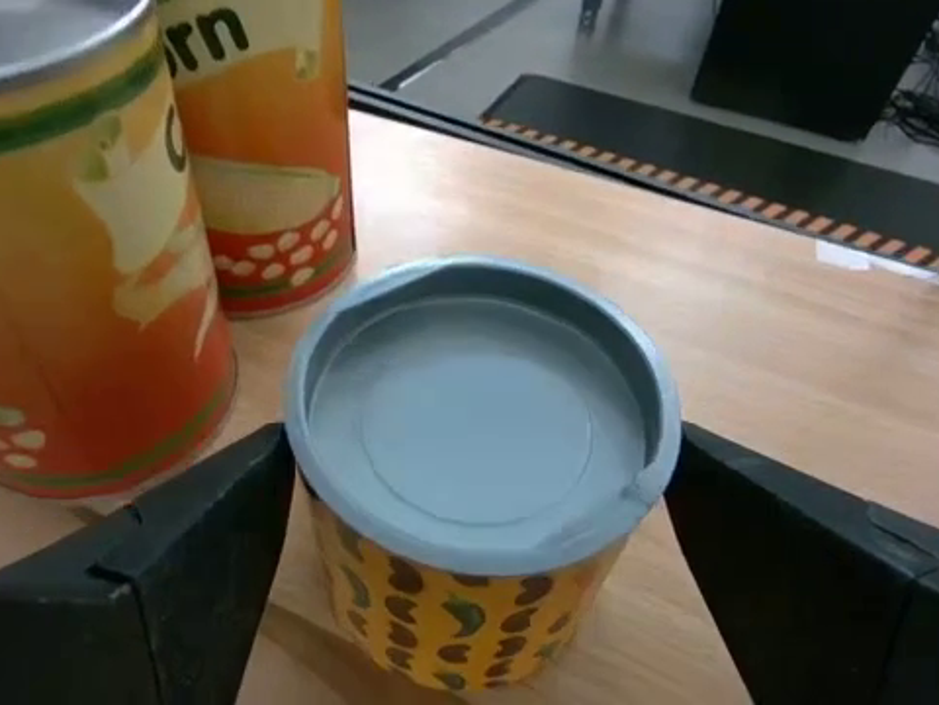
How far is the small can at (x=476, y=423) from where the picture was taken?
[a] 3.1 centimeters
[b] 10.5 centimeters
[c] 5.7 centimeters
[b] 10.5 centimeters
My fingers vs the small can at (x=476, y=423): how far apart, left to right?
0.3 centimeters to the left
